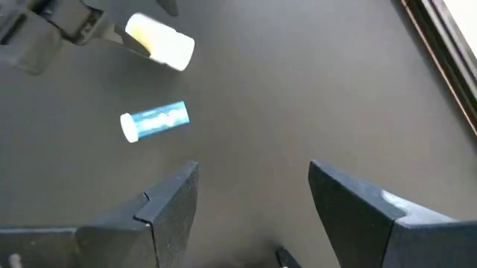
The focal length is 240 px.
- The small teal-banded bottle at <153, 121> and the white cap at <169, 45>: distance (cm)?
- ~7.5 centimetres
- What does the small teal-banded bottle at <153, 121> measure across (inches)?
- Something like 0.9 inches.
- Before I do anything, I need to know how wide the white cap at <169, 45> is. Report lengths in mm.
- 35 millimetres, roughly.
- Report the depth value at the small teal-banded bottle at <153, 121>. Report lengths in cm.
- The camera is 23.9 centimetres from the small teal-banded bottle at <153, 121>.
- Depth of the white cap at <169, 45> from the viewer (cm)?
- I'd say 23.0 centimetres.
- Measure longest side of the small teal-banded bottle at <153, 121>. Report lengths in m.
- Probably 0.063 metres.
